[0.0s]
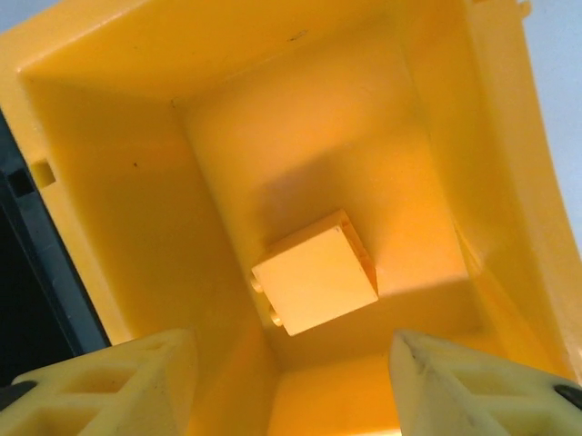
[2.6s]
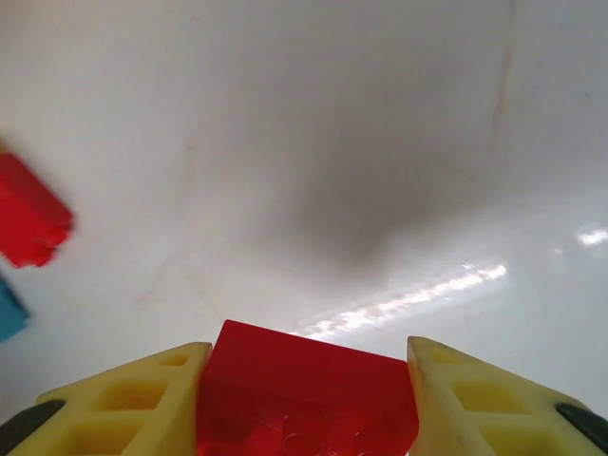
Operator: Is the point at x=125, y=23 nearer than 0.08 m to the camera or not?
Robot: No.
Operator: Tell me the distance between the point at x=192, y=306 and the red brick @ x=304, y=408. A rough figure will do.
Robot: The estimated distance from the red brick @ x=304, y=408 to the point at x=192, y=306 is 0.10 m.
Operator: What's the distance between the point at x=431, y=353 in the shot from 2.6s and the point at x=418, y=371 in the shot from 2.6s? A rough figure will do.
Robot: The segment joining the point at x=431, y=353 in the shot from 2.6s and the point at x=418, y=371 in the shot from 2.6s has a length of 0.01 m.
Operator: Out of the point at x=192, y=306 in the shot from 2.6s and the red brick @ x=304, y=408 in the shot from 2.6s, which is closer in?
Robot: Of the point at x=192, y=306 in the shot from 2.6s and the red brick @ x=304, y=408 in the shot from 2.6s, the one in front from the camera's view is the red brick @ x=304, y=408 in the shot from 2.6s.
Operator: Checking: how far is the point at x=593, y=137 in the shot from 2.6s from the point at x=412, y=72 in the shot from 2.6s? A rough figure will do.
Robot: The vector from the point at x=593, y=137 in the shot from 2.6s to the point at x=412, y=72 in the shot from 2.6s has a length of 0.06 m.
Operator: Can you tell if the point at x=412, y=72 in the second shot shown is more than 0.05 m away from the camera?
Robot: Yes.
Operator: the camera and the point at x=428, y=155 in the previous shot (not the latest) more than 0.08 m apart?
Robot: Yes.
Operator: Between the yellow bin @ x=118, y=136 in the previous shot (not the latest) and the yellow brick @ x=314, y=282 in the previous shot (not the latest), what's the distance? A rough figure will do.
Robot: The yellow brick @ x=314, y=282 in the previous shot (not the latest) lies at a distance from the yellow bin @ x=118, y=136 in the previous shot (not the latest) of about 0.08 m.
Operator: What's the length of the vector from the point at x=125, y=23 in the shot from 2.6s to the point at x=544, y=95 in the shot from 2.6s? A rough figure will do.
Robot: The distance from the point at x=125, y=23 in the shot from 2.6s to the point at x=544, y=95 in the shot from 2.6s is 0.14 m.
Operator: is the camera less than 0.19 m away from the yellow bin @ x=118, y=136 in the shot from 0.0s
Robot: Yes.
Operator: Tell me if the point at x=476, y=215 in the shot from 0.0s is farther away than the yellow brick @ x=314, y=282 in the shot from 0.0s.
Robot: No.
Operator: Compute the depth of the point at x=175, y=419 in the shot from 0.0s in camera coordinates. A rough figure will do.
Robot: The distance from the camera to the point at x=175, y=419 in the shot from 0.0s is 0.08 m.
